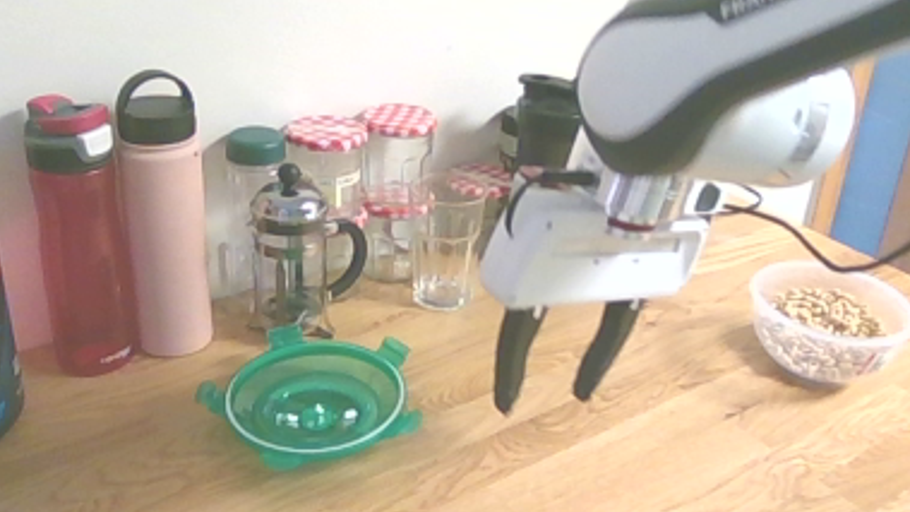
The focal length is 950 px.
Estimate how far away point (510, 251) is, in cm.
63.1
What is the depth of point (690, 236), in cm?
72.5
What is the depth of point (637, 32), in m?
0.507
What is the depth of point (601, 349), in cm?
75.4
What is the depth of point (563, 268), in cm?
65.8
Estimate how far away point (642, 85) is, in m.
0.497
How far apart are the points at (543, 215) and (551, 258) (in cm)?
3.7
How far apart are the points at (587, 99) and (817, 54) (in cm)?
13.0
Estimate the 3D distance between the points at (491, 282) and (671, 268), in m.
0.167
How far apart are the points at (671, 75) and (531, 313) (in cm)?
23.6
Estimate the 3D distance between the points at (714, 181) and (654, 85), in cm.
8.3
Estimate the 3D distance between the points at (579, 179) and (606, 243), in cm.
5.8
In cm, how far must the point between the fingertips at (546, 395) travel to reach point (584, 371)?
4.3
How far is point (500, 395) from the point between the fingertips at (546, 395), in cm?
4.8
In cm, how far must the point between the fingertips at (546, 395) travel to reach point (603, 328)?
7.0
